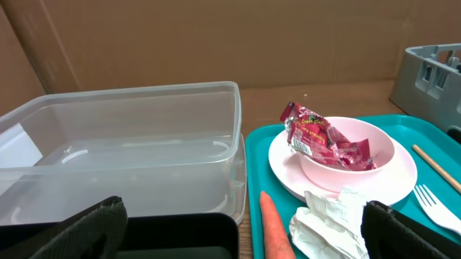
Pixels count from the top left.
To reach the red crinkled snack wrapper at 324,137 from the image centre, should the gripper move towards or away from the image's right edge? towards
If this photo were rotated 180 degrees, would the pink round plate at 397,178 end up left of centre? yes
